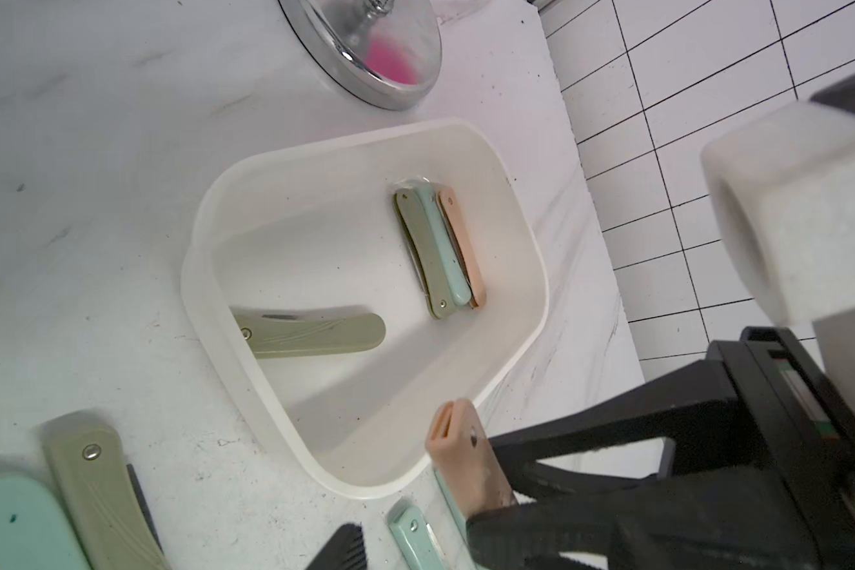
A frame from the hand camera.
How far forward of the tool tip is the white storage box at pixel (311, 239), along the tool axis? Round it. about 20 cm
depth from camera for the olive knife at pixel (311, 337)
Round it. about 26 cm
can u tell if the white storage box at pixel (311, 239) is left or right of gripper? left
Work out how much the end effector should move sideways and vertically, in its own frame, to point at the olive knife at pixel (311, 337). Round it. 10 cm to the left / 5 cm down
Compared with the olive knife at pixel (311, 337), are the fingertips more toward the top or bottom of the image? bottom
